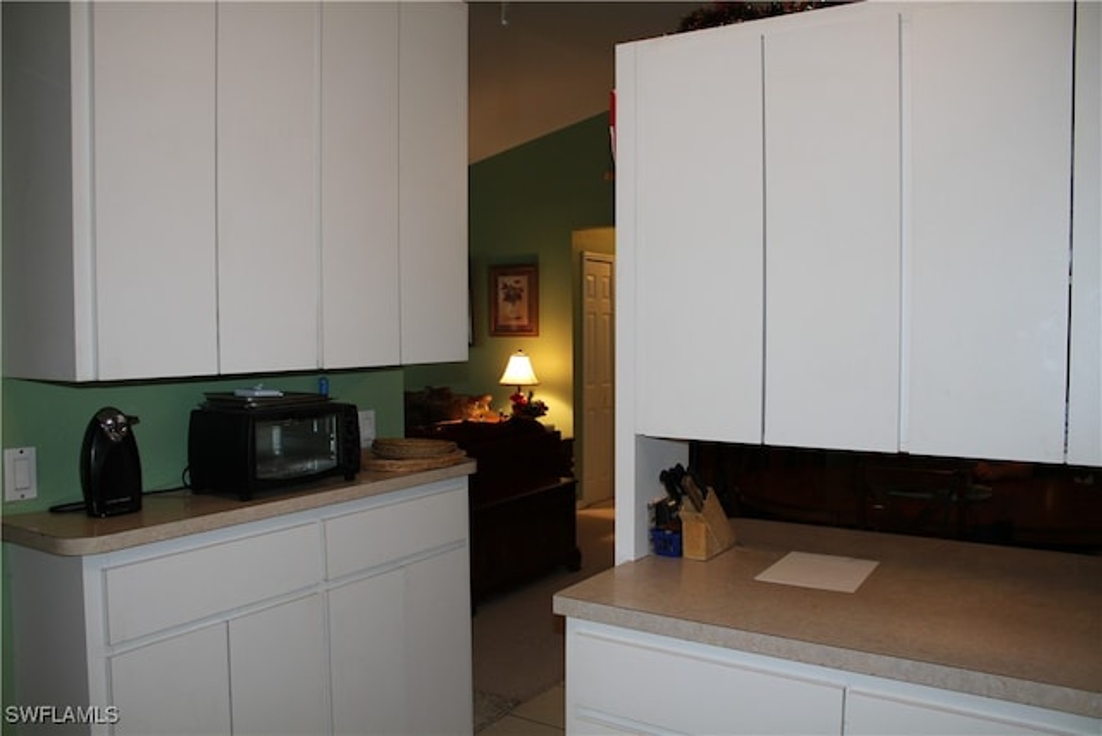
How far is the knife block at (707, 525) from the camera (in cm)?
215.0
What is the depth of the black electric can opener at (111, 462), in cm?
227.5
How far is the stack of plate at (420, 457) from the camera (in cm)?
302.5
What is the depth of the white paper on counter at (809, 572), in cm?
205.3
